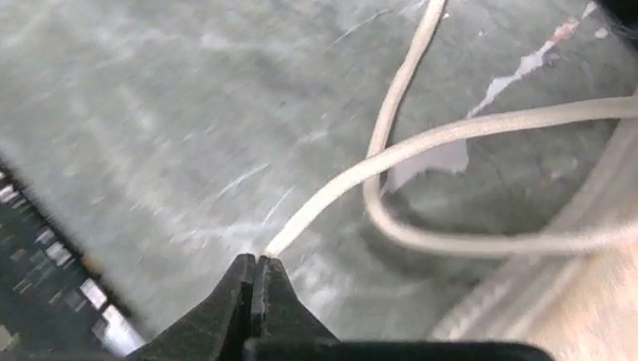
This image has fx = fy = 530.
how far is it the point at x=275, y=1 to the point at x=509, y=28
(A) 0.120 metres
(B) 0.058 metres
(C) 0.084 metres
(D) 0.041 metres
=> C
Find out if the point at x=509, y=28 is farther than 0.09 metres from the camera
(A) No
(B) Yes
=> B
What depth does the camera see the point at x=275, y=1 at?
(A) 0.196 metres
(B) 0.343 metres
=> A
Work out how far the point at x=128, y=72 is from the camera's viewpoint.
(A) 0.106 metres
(B) 0.379 metres
(C) 0.200 metres
=> C
Range to the point at x=637, y=332?
(A) 0.069 metres
(B) 0.136 metres
(C) 0.035 metres
(D) 0.269 metres
=> B
farther from camera: the point at x=181, y=359 than the point at x=266, y=158?
(A) No
(B) Yes
=> A
Need depth of the point at x=524, y=73 from the camera.
(A) 0.308 metres
(B) 0.191 metres
=> B
